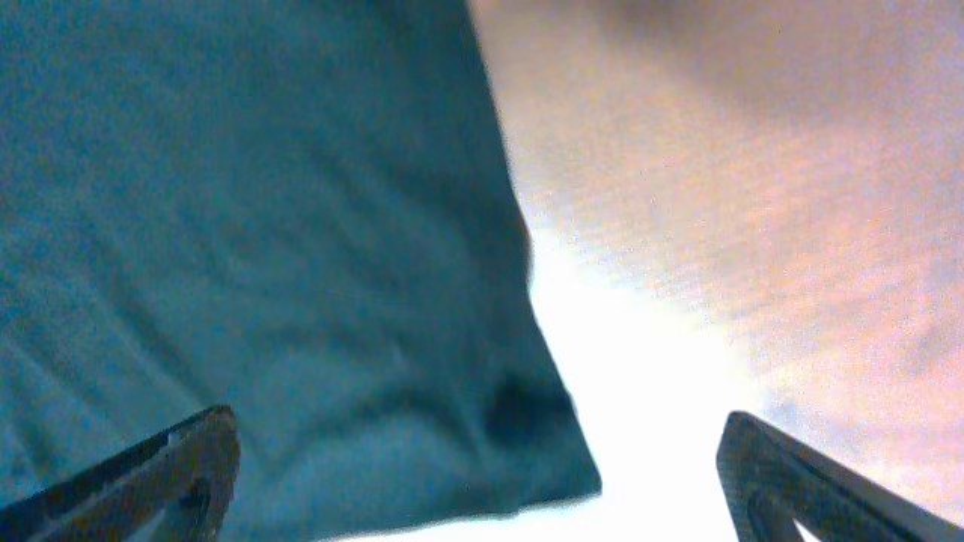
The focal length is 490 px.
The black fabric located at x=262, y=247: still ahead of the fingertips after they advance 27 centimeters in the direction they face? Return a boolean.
False

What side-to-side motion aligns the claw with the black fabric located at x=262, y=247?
Left: 9 centimeters.

